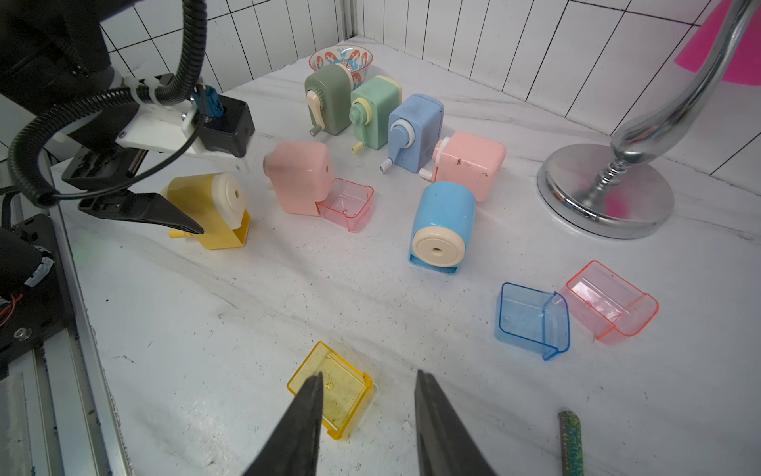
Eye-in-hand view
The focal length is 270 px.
(1) The glittery green stick at 569,440: offset from the fingertips, in the hand frame in m?
Solution: 0.160m right; 0.144m down; 0.062m forward
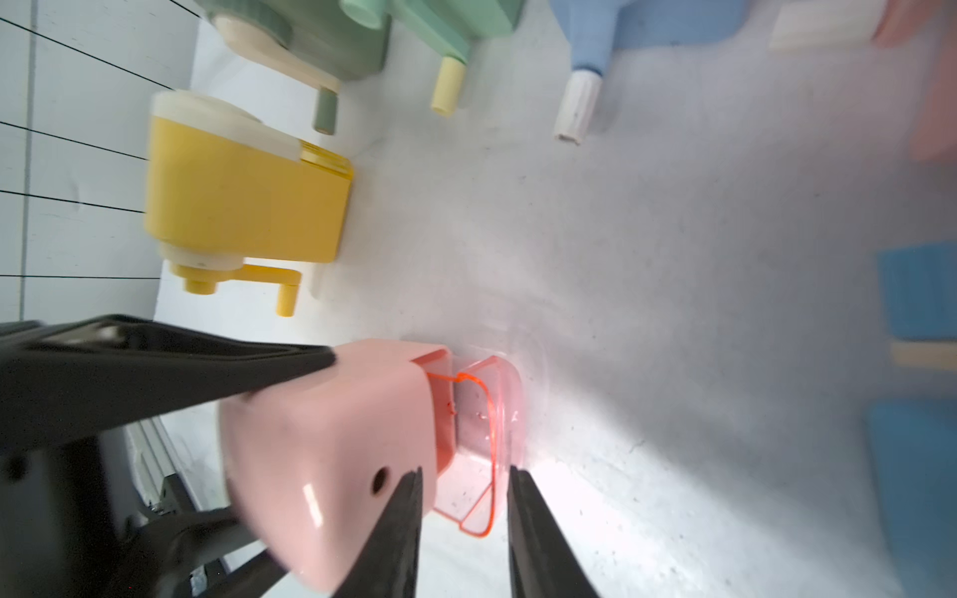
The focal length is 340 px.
(2) The sharpener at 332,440: offset from the fingertips, in the hand frame in m?
Solution: 0.036m left; 0.015m up; 0.002m forward
